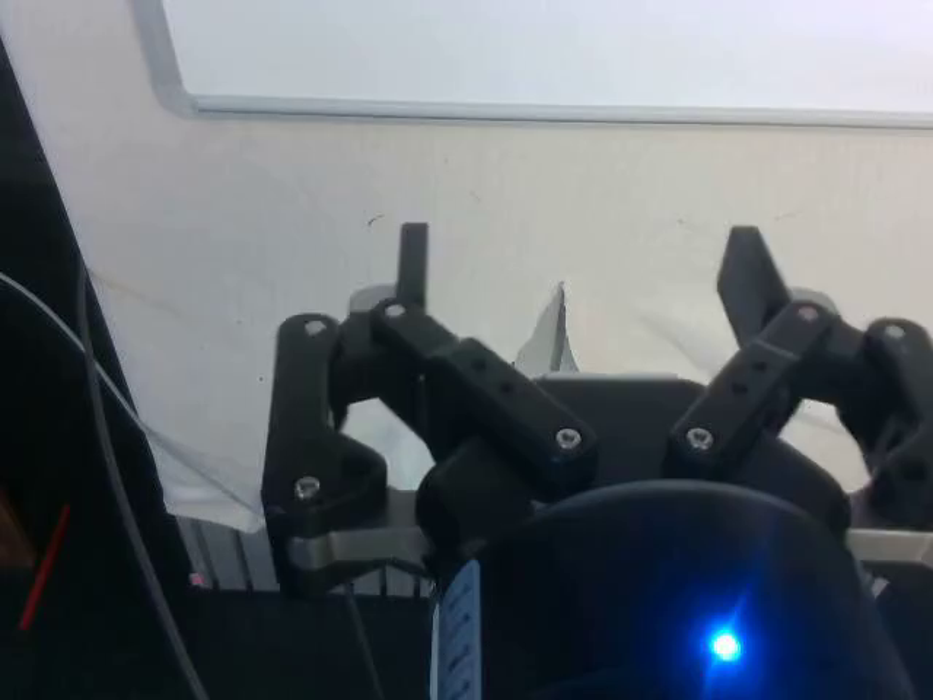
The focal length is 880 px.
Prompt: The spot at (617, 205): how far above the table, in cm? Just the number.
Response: 0.0

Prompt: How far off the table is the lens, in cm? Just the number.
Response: 50.9

